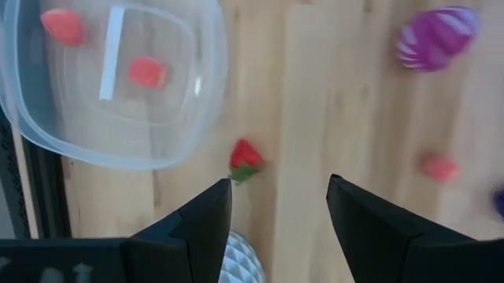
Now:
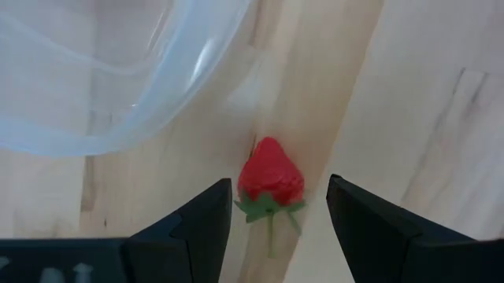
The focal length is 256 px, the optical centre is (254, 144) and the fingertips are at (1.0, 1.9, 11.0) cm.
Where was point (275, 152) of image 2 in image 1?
[245, 145]
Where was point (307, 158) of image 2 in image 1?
[262, 145]
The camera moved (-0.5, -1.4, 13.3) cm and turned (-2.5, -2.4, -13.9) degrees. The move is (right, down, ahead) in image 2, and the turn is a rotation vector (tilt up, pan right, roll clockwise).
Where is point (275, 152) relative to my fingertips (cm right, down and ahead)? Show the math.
In image 1: (245, 145)
Lens distortion: small
Without the rotation = (245, 145) rotated by (2.5, 2.4, 13.9) degrees = (257, 133)
Shift in y = 133 − 152 = -19 px
Pixels from centre = 133 − 144 = -11 px
Depth = (focal length × move down − pixels from centre × move ahead) / shift = (256 × (-1.4) − (-11) × 13.3) / (-19) = (-358.4 − (-146.3)) / (-19) = -212.1 / (-19) = 11.2 cm
Right of the camera = (x − centre x) × depth / focal length = (275 − 254) × 11.2 / 256 = 0.9 cm
Down from the camera = (y − centre y) × depth / focal length = (152 − 144) × 11.2 / 256 = 0.3 cm
From the fingertips = (right, down, depth) − fingertips = (0.9, 0.3, 11.2) − (1.0, 1.9, 11.0) = (-0.1, -1.6, 0.2) cm
Between the fingers? maybe
